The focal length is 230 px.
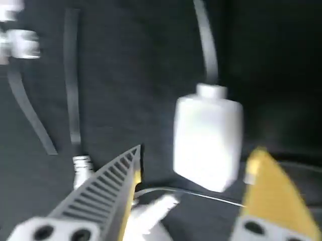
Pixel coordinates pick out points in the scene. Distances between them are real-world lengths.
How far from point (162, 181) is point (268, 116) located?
3.94 inches

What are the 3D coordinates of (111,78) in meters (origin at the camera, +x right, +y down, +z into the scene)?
(-0.037, -0.033, 0.192)

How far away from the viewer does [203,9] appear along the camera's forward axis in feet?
0.43

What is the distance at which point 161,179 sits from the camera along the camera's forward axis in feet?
0.62

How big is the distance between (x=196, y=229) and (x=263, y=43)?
14.5 cm

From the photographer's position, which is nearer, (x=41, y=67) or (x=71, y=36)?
(x=71, y=36)

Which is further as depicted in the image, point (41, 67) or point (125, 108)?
point (41, 67)

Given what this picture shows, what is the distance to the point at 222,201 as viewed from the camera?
0.16m

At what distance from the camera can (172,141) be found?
0.565 ft

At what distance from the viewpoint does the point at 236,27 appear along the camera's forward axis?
125 millimetres

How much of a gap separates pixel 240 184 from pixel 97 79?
14.1 centimetres

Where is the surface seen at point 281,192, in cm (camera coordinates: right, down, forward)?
(5.0, 3.0, 9.2)

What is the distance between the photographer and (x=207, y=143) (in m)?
0.12

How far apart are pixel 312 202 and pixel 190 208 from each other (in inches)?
3.32

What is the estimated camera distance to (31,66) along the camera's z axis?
257mm

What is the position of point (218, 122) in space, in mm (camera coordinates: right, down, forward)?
(32, 3, 117)

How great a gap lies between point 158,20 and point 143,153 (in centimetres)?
10.4

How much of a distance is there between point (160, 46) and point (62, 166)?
0.20 m

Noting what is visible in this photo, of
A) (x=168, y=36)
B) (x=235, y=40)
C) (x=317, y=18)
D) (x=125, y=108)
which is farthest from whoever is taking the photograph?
(x=125, y=108)

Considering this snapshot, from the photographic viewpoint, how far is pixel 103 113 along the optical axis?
20.9 centimetres

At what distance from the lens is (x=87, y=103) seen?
0.22 metres

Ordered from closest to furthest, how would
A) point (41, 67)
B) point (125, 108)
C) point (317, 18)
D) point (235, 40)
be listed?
point (317, 18) → point (235, 40) → point (125, 108) → point (41, 67)

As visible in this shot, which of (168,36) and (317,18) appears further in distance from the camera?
(168,36)
